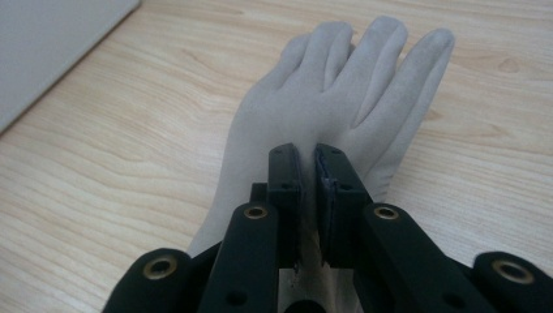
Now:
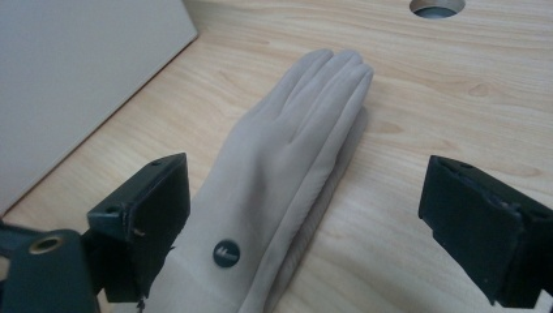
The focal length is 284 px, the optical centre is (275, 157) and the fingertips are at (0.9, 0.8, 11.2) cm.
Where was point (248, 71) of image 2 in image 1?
[223, 48]
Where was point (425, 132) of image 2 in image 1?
[468, 116]
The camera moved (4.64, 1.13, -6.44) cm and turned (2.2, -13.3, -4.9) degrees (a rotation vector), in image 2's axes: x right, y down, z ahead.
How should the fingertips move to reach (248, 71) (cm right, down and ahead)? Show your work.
Same point in image 1: (223, 48)
Lens distortion: small
Corrected for the turn = (223, 48) rotated by (-2.2, 13.3, 4.9) degrees = (298, 60)
Shift in x = 298 - 248 = 50 px
Pixels from centre = 298 - 275 = 23 px
Depth = (focal length * move right - pixels from centre * move ahead) / shift = (284 * 4.64 - 23 * (-6.44)) / 50 = (1317.76 - (-148.12)) / 50 = 1465.88 / 50 = 29.3 cm
Right of the camera = (x - centre x) * depth / focal length = (248 - 275) * 29.3 / 284 = -2.8 cm
Down from the camera = (y - centre y) * depth / focal length = (71 - 157) * 29.3 / 284 = -8.9 cm
Offset = (right, down, depth) - fingertips = (-2.8, -8.9, 29.3) - (0.9, 0.8, 11.2) = (-3.7, -9.7, 18.1) cm
Between the fingers? no
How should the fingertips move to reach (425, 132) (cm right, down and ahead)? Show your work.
Same point in image 1: (468, 116)
Lens distortion: small
Corrected for the turn = (468, 116) rotated by (-2.2, 13.3, 4.9) degrees = (587, 143)
Shift in x = 587 - 425 = 162 px
Pixels from centre = 587 - 275 = 312 px
Depth = (focal length * move right - pixels from centre * move ahead) / shift = (284 * 4.64 - 312 * (-6.44)) / 162 = (1317.76 - (-2009.28)) / 162 = 3327.04 / 162 = 20.5 cm
Right of the camera = (x - centre x) * depth / focal length = (425 - 275) * 20.5 / 284 = 10.8 cm
Down from the camera = (y - centre y) * depth / focal length = (132 - 157) * 20.5 / 284 = -1.8 cm
Offset = (right, down, depth) - fingertips = (10.8, -1.8, 20.5) - (0.9, 0.8, 11.2) = (9.9, -2.6, 9.3) cm
Between the fingers? no
